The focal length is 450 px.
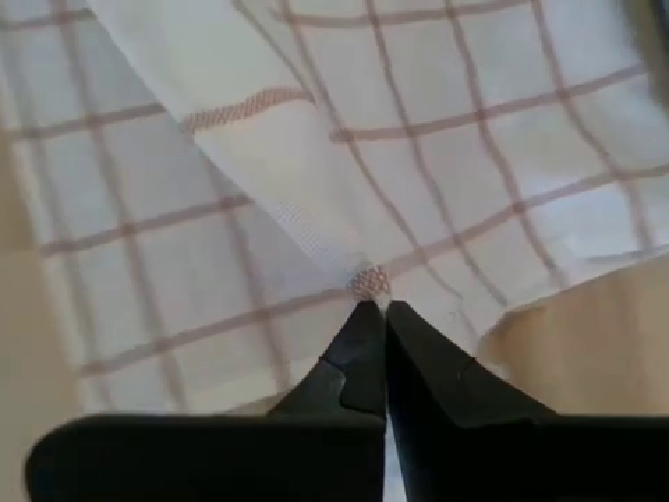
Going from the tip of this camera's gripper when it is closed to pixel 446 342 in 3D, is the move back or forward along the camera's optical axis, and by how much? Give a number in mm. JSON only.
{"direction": "back", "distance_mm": 28}

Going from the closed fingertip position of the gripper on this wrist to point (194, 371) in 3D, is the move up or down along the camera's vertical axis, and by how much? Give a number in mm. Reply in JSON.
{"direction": "down", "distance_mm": 44}

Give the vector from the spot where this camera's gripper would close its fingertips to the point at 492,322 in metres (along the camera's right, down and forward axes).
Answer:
(0.076, 0.021, 0.144)

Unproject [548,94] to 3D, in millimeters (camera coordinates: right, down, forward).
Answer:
(132, -96, 275)

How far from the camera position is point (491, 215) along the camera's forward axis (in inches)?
10.32

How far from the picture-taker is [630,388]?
0.839 feet

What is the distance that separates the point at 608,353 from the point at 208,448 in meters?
0.284

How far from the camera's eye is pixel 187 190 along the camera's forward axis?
24.8 centimetres

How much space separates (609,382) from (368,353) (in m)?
0.243

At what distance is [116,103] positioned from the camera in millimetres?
251

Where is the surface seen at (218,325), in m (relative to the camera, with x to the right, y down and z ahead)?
(-0.061, 0.039, 0.241)

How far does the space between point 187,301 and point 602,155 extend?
25.9 cm

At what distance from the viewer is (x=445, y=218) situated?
0.848ft

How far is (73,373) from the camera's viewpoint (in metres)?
0.232

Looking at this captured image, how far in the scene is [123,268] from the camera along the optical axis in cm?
24.0

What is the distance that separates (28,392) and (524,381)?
0.262 meters

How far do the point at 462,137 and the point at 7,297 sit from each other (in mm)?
262

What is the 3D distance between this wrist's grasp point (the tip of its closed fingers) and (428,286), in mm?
147

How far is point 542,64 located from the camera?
0.277 m

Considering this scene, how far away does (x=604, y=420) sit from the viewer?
3.6 cm

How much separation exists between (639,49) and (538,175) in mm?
111

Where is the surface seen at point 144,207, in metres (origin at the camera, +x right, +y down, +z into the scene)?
(-0.102, -0.024, 0.245)
